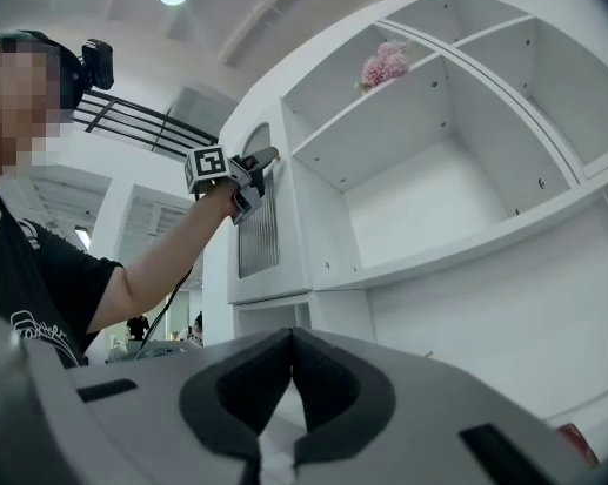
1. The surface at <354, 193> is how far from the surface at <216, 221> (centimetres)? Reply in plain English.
The actual distance between the surface at <216, 221> and the surface at <354, 193> is close to 41.4 centimetres.
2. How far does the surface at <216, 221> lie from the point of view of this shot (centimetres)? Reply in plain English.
The estimated depth of the surface at <216, 221> from the camera is 30.6 centimetres.
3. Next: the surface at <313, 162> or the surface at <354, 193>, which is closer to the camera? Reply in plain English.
Comparing the surface at <313, 162> and the surface at <354, 193>, the smaller distance from the camera belongs to the surface at <313, 162>.
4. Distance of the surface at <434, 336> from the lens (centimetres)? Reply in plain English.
The camera sees the surface at <434, 336> at a depth of 32.4 centimetres.
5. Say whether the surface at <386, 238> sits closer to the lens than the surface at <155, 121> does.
Yes
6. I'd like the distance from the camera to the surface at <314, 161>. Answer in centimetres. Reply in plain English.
The estimated depth of the surface at <314, 161> from the camera is 42.9 centimetres.
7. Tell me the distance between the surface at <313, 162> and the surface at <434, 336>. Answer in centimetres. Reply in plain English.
The Euclidean distance from the surface at <313, 162> to the surface at <434, 336> measures 50.6 centimetres.
